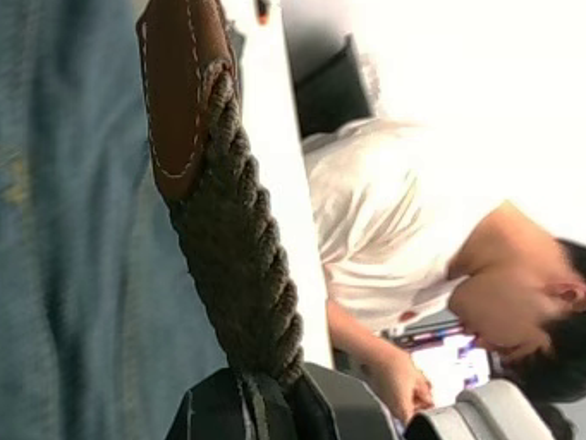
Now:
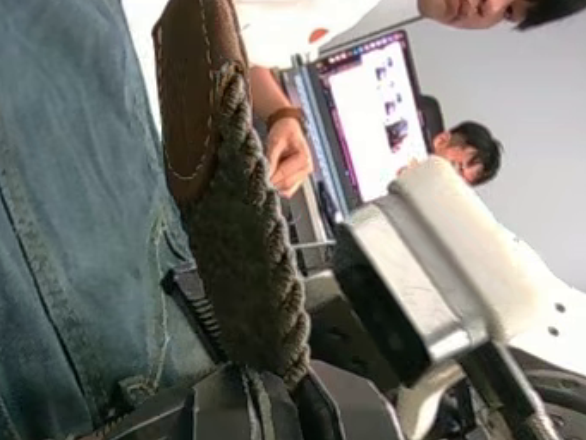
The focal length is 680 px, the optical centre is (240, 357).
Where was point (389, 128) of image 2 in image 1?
hidden
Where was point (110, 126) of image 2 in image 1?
hidden
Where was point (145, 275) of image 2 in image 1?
out of view
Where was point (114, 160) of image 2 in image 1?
hidden
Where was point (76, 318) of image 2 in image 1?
out of view
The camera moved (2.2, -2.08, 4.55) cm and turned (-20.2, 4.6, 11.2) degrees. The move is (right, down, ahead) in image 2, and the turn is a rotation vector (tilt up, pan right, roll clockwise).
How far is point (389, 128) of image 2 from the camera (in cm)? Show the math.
Match in image 1: hidden, so can't triangulate
Depth: about 138.3 cm
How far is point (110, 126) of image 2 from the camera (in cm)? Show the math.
Match in image 1: hidden, so can't triangulate
Depth: about 30.0 cm
